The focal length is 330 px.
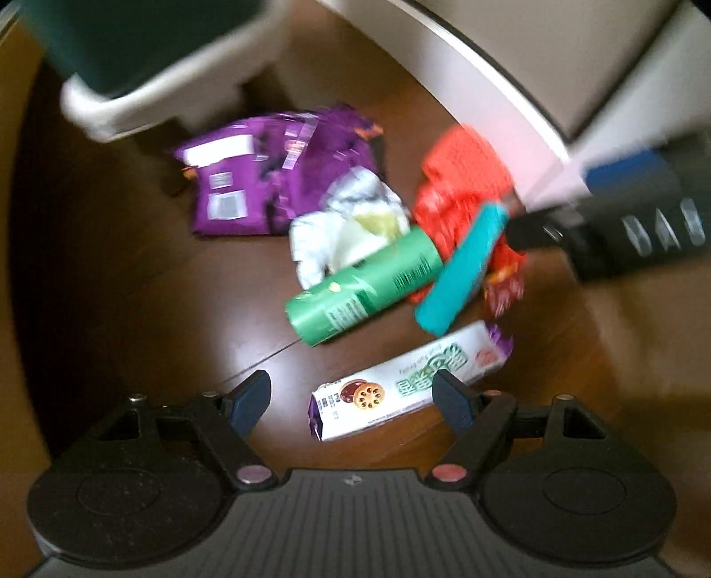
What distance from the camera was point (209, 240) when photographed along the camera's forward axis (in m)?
0.331

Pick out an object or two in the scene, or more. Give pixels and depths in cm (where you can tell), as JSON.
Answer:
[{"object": "crumpled white wrapper", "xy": [347, 223], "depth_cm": 29.2}, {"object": "green can", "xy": [365, 284], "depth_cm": 27.9}, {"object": "purple bag", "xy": [276, 178], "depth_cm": 28.6}, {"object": "red plastic bag", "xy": [461, 186], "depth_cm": 33.9}, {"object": "white snack packet", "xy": [400, 384]}, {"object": "teal sponge", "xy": [461, 272]}]

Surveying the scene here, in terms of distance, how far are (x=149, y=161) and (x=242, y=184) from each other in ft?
0.631

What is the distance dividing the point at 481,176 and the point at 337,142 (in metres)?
0.167

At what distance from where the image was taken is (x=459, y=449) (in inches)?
2.67

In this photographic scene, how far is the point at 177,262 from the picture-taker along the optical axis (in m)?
0.325

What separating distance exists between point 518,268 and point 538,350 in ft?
0.289

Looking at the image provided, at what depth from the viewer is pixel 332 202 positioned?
0.976 ft

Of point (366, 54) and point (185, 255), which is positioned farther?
point (366, 54)

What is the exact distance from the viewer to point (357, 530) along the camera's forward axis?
0.150ft

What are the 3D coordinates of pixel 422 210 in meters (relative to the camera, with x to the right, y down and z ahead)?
(0.065, -0.083, 0.313)

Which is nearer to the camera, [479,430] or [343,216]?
[479,430]

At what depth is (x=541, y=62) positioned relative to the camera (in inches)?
8.27

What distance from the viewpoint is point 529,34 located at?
19.8 centimetres

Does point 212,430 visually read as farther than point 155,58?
No

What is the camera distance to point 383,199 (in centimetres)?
30.1

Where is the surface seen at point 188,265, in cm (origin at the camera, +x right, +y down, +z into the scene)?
(-17.6, -3.3, 32.4)

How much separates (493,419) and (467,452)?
18 millimetres
